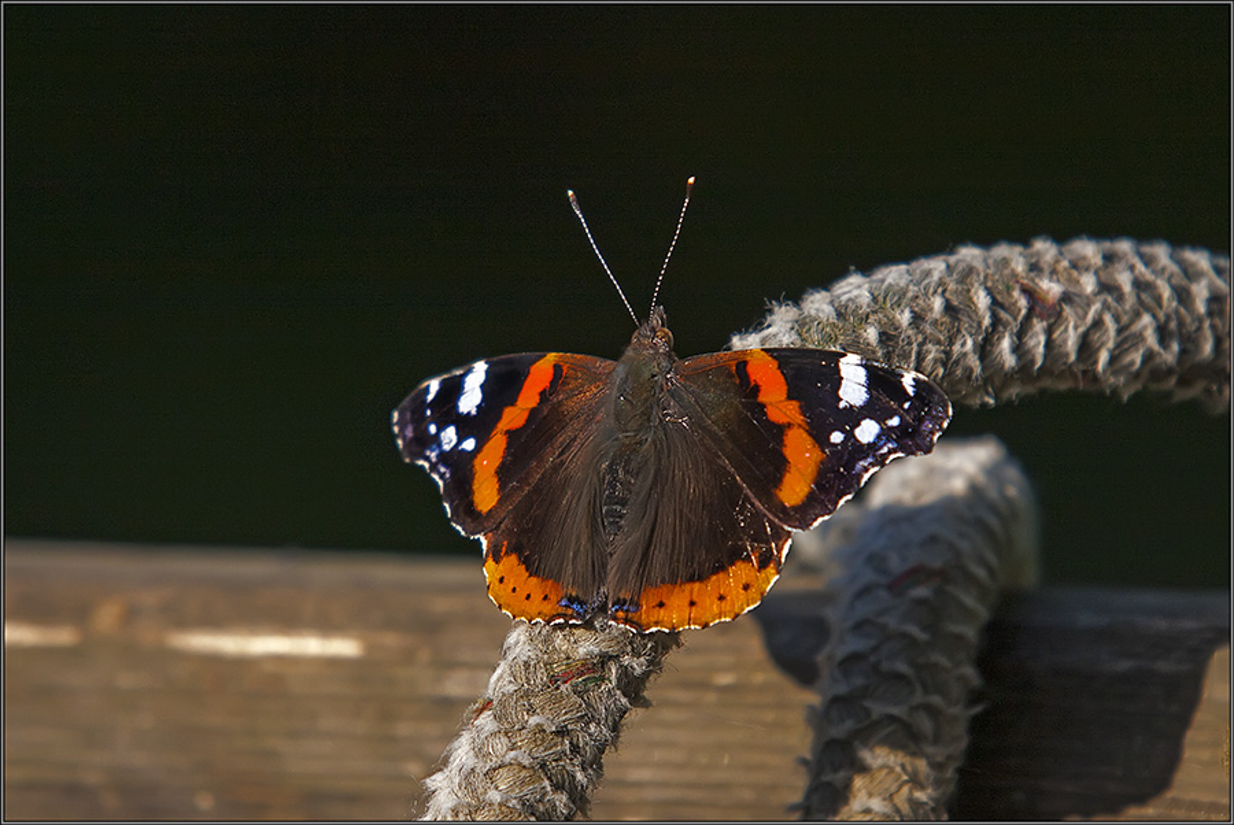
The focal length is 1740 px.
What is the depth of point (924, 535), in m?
0.186
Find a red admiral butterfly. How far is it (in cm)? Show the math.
Location: (656, 466)
Edges: (442, 491), (939, 433)
Size in pixels = sqrt((939 - 442)^2 + (491 - 433)^2) = 500 px
True size: about 5.3 cm
Distance = focal length * true size / size in pixels = 1740 * 5.3 / 500 = 18.4 cm
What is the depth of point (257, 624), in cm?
19.9
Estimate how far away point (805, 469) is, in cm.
17.9
